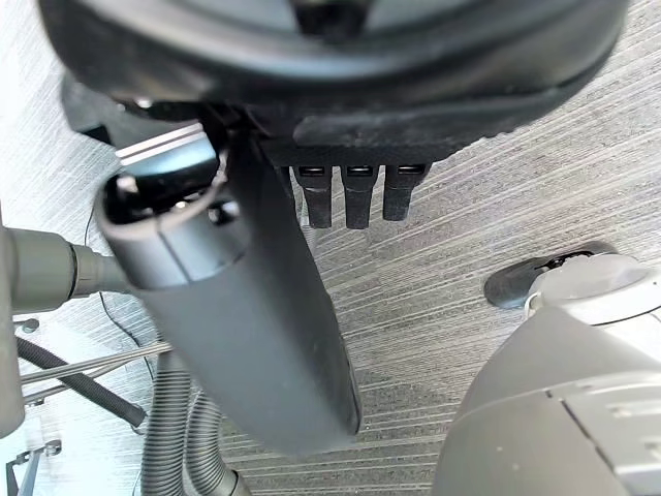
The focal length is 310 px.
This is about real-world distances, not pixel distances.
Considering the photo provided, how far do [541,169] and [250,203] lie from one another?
61.6 centimetres

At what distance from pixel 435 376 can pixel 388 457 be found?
8.13 inches

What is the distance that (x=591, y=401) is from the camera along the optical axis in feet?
0.314

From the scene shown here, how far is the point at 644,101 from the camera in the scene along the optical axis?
467 millimetres

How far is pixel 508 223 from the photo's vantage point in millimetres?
551

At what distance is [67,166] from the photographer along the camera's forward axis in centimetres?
119.4

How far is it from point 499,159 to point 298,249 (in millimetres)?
601

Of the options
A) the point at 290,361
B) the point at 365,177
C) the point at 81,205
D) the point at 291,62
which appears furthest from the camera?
the point at 81,205

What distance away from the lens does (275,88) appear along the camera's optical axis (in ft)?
0.142

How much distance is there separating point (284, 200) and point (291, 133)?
0.050ft

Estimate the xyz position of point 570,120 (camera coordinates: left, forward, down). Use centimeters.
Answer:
(-39.1, 51.1, -21.6)

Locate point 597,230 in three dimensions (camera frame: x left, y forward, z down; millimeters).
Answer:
(-422, 495, -33)

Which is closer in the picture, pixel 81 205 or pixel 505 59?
pixel 505 59

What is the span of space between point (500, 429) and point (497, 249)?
0.521 meters

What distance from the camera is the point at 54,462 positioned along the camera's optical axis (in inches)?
50.58

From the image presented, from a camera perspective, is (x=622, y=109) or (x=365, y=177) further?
(x=622, y=109)

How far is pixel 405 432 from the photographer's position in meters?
0.635

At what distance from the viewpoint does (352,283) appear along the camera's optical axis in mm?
690

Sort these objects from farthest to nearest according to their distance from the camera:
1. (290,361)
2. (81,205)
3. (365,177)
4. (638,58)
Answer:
(81,205)
(638,58)
(365,177)
(290,361)

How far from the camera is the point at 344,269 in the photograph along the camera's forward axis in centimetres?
70.0

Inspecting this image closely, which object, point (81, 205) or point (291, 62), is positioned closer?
point (291, 62)

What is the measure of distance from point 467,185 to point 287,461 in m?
0.751

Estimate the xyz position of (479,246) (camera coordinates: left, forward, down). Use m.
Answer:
(-0.268, 0.572, -0.009)
